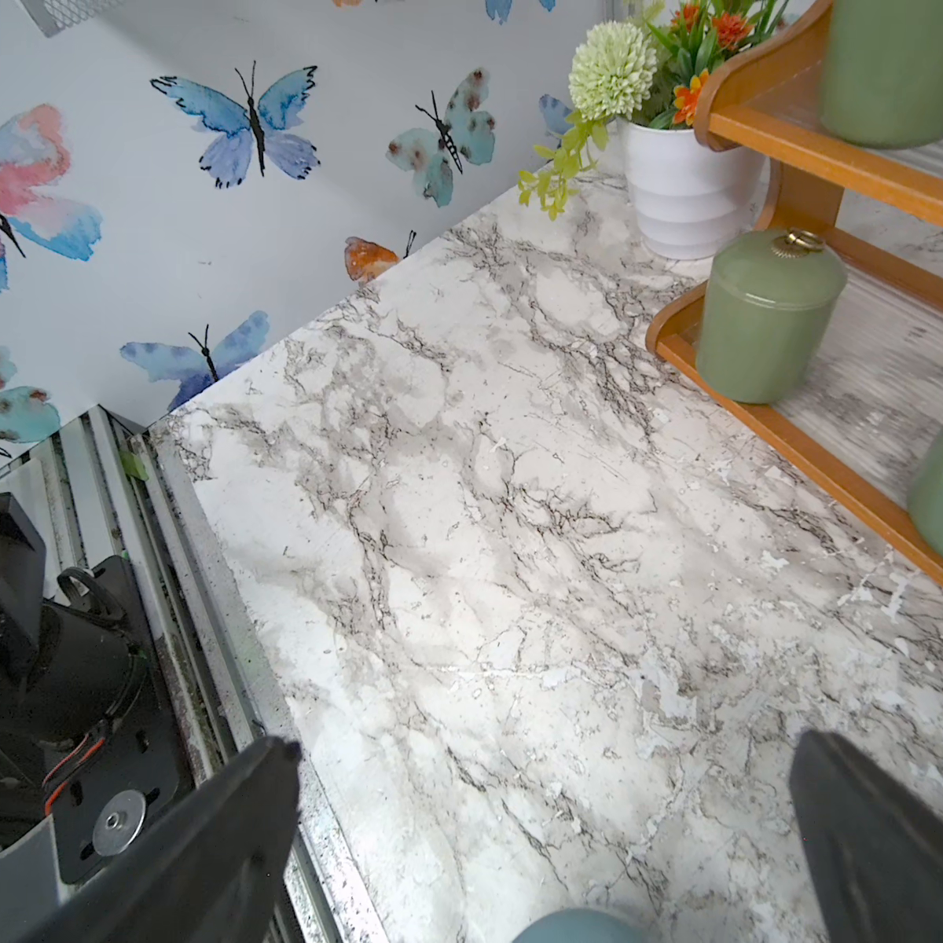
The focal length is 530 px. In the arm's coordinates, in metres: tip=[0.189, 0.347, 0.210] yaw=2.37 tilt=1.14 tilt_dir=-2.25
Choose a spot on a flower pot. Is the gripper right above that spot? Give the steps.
Flower pot: at (694, 185)
Going straight down, the gripper lands at: (620, 864)
Error right in the picture ≈ 0.094 m
Error up in the picture ≈ 0.388 m
Picture right, in the arm's axes = (cos(yaw), sin(yaw)) = (cos(2.37), sin(2.37)) = (-0.717, 0.697)
Picture up, in the arm's axes = (-sin(yaw), cos(yaw)) = (-0.697, -0.717)
Move = error right × picture right + error up × picture up = 0.094 × (-0.717, 0.697) + 0.388 × (-0.697, -0.717) = (-0.338, -0.213) m
New position = tip + move = (0.189, 0.347) + (-0.338, -0.213) = (-0.149, 0.134) m
Distance to move = √((-0.338)² + (-0.213)²) = 0.400 m
Lined up (within 0.02 m)? 0.400 ≥ 0.02, so no
